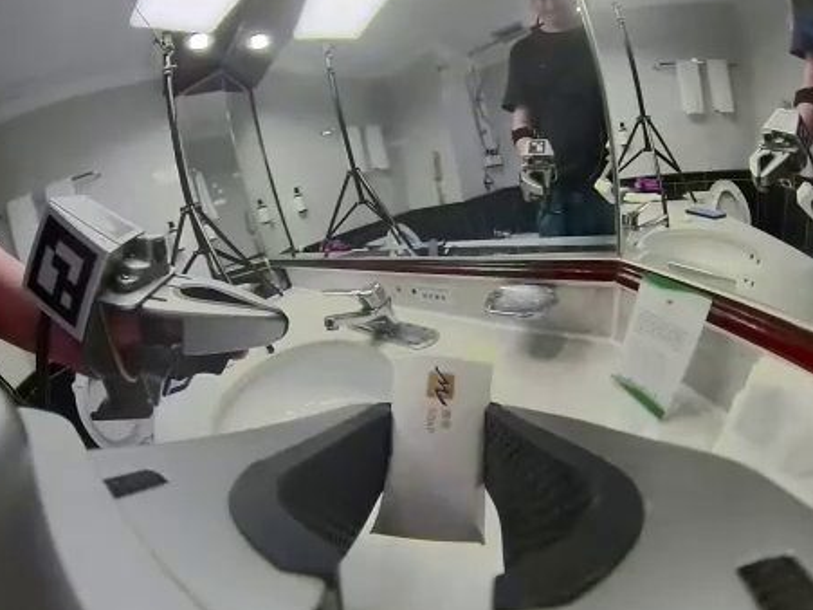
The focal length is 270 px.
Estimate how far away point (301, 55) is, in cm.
148.9
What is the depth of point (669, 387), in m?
0.23
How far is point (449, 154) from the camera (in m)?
2.08
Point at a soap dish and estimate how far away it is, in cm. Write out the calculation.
Pixel: (521, 302)
Opposite edges: (485, 302), (556, 302)
Size in pixels = 556 - 485 = 71 px
Physical size ≈ 11.0 cm
Distance = focal length × physical size / size in pixels = 270 × 11.0 / 71 = 41.8 cm
